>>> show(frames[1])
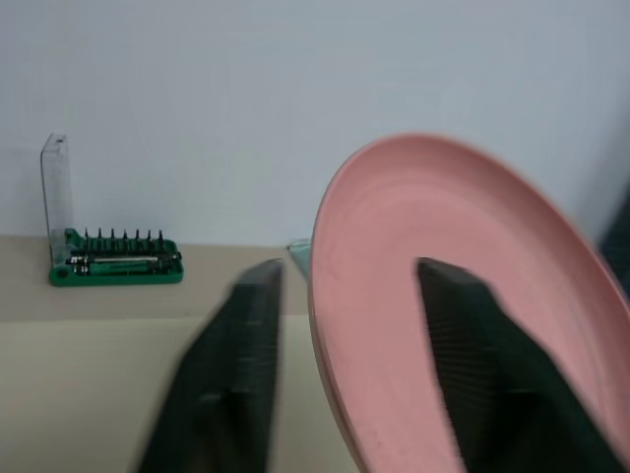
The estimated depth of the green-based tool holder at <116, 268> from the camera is 19.3in.
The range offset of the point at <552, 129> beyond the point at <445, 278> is 28.5in.
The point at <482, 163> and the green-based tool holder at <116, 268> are 17.5in apart.
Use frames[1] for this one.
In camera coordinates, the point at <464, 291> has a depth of 3.1in.
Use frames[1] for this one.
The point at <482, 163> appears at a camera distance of 9.0in.
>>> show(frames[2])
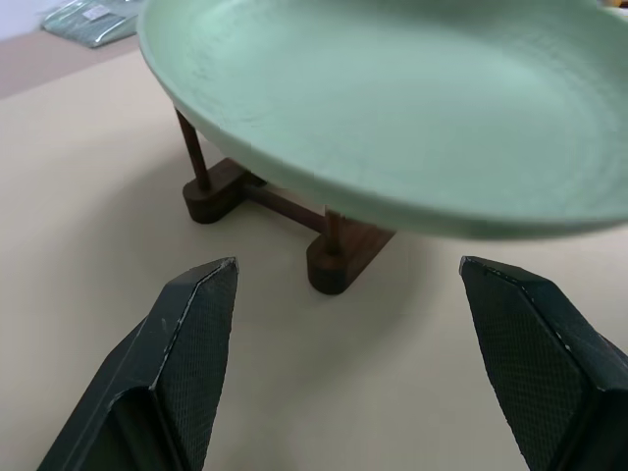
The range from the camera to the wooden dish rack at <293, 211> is 8.4in.
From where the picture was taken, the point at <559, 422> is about 2.5in away.
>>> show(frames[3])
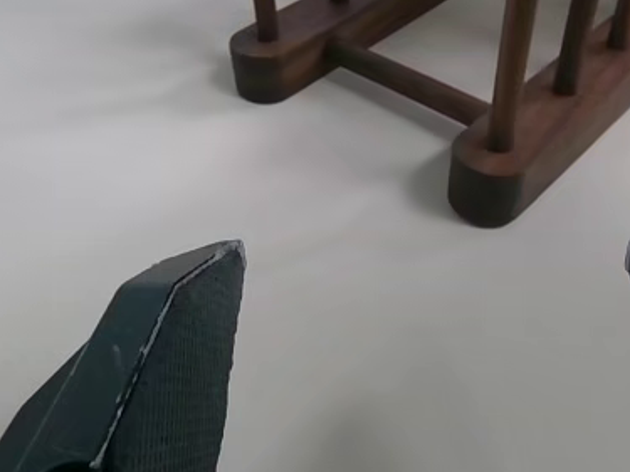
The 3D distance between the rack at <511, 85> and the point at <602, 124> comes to 2.3in.
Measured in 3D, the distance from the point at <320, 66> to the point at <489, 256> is 4.0in.
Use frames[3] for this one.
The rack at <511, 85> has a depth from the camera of 6.6in.
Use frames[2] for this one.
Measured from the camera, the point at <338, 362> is 6.4in away.
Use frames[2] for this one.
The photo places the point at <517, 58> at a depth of 7.5in.
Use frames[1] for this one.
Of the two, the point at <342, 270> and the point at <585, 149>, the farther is the point at <585, 149>.
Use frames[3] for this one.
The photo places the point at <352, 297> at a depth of 6.6in.
